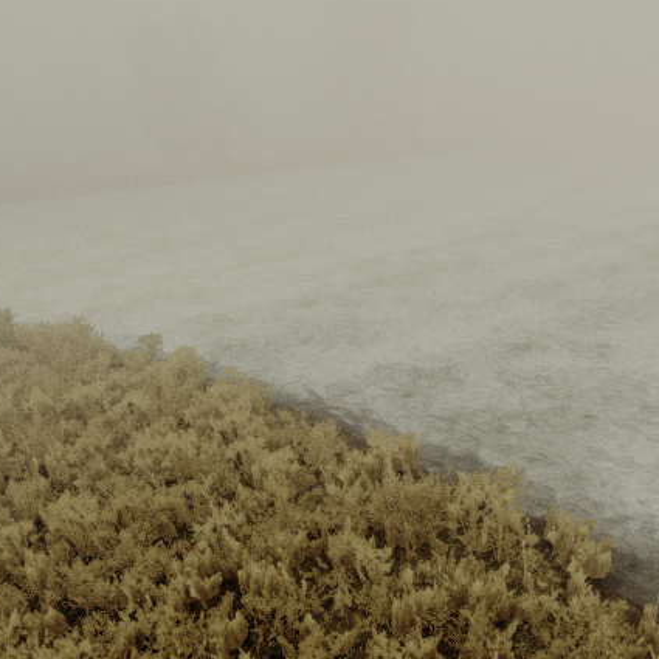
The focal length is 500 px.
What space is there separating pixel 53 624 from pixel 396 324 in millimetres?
7573

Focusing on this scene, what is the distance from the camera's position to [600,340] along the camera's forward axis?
337 inches

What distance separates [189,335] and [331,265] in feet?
19.0

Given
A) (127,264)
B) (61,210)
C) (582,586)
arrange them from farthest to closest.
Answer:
(61,210), (127,264), (582,586)

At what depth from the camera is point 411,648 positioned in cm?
321

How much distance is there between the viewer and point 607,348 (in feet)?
27.1

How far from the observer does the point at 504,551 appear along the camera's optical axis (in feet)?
14.1

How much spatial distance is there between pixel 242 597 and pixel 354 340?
6.10m

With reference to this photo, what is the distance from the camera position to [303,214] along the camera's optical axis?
2585 centimetres

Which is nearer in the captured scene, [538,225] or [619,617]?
[619,617]

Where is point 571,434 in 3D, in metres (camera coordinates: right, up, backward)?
(3.02, -1.33, -6.13)

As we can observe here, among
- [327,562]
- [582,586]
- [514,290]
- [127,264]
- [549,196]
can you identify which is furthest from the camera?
[549,196]

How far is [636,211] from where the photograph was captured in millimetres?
17901

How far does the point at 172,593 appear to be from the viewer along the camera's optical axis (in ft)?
12.4

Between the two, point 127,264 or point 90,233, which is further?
point 90,233

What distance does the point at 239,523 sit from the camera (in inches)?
178

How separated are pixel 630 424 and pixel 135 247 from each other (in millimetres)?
20701

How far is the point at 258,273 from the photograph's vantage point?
49.7ft

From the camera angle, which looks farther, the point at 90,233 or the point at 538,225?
the point at 90,233

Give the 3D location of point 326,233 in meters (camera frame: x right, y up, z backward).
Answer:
(-0.14, 3.78, -20.35)

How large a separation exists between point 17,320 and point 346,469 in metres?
10.8
